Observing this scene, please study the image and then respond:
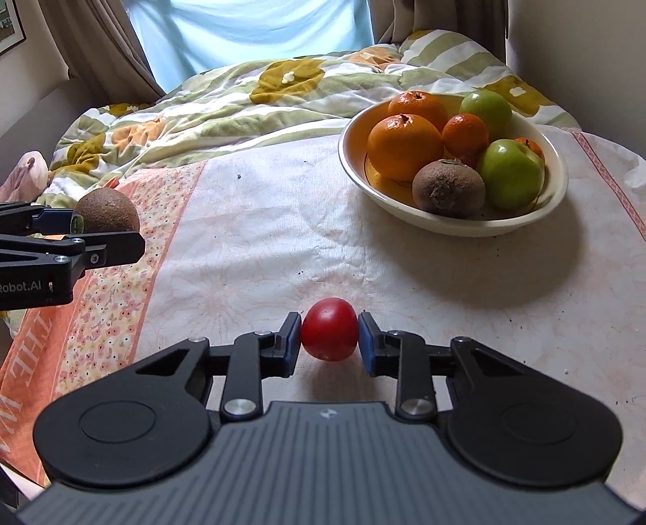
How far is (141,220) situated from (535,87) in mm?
1345

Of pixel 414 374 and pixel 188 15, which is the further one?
pixel 188 15

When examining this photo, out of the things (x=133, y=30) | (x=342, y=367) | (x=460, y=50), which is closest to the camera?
(x=342, y=367)

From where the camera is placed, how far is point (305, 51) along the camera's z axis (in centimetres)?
122.7

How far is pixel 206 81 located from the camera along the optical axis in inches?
40.33

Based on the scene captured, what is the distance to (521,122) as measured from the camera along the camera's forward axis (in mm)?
233

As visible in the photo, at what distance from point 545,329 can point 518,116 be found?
210 millimetres

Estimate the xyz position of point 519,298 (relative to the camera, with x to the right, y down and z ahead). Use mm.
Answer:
(125, 32, 165)

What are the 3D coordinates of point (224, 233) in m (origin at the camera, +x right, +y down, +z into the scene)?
(-0.088, -0.014, 0.249)

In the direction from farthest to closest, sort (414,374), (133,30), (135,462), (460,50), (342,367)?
(133,30), (460,50), (342,367), (414,374), (135,462)

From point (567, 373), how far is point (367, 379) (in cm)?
12.6

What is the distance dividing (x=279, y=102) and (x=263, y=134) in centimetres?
14.2

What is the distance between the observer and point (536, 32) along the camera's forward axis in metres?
0.699

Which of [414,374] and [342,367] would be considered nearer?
[414,374]

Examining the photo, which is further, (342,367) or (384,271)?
(384,271)

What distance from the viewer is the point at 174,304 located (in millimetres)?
211

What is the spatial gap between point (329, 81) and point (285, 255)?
2.287ft

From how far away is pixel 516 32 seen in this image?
81.8 cm

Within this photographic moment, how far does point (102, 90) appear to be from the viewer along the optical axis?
1082mm

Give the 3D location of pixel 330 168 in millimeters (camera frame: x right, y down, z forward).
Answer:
(3, -77, 279)

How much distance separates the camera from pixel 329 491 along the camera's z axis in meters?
0.036

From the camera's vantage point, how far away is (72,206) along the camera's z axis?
27.48 inches

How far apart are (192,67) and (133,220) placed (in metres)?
1.551
